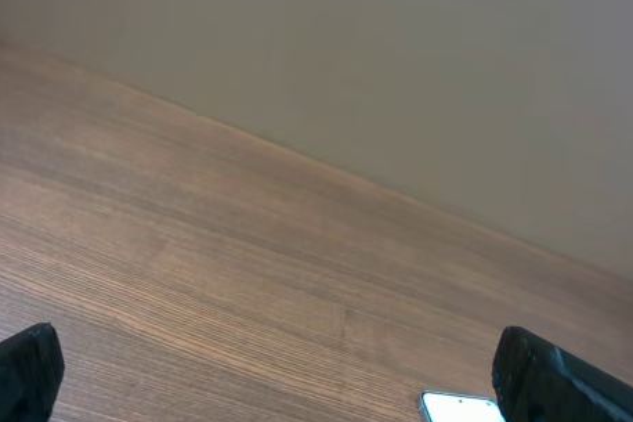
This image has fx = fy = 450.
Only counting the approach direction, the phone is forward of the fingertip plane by fifteen centimetres.
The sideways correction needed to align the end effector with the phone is thirteen centimetres right.
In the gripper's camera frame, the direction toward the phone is down.
